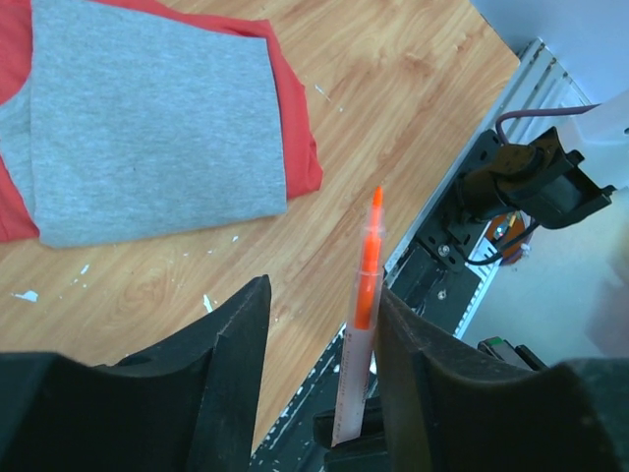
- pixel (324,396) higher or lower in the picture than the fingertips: Lower.
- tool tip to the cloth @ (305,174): 23.4 cm.
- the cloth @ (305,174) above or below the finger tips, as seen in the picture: Above.
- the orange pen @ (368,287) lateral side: Right.
